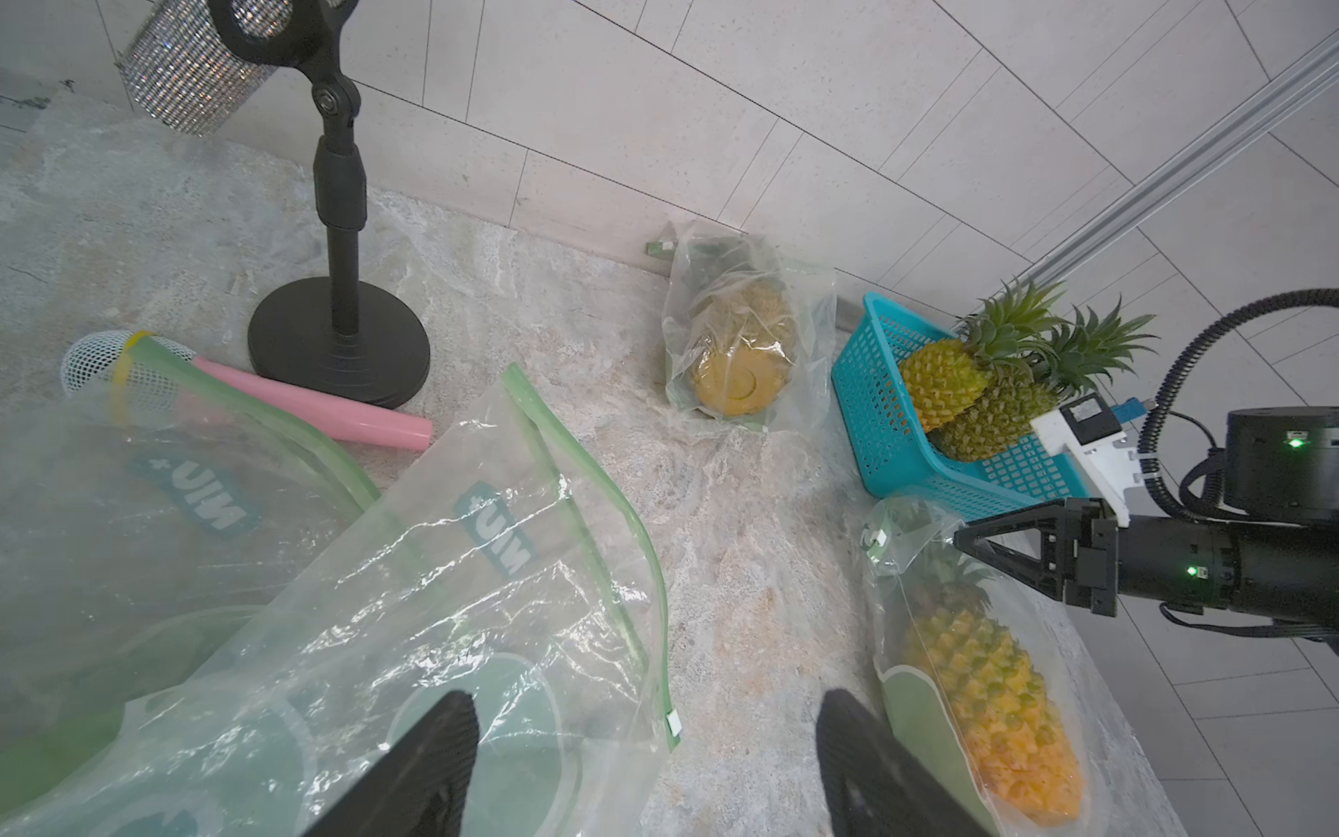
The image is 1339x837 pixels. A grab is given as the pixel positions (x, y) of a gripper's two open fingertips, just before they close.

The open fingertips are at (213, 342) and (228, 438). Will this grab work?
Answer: No

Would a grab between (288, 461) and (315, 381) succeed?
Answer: Yes

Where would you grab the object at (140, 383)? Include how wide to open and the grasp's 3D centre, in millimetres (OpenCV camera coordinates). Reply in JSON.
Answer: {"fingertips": [[234, 443], [289, 372]], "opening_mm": 55, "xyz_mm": [-238, -19, 289]}

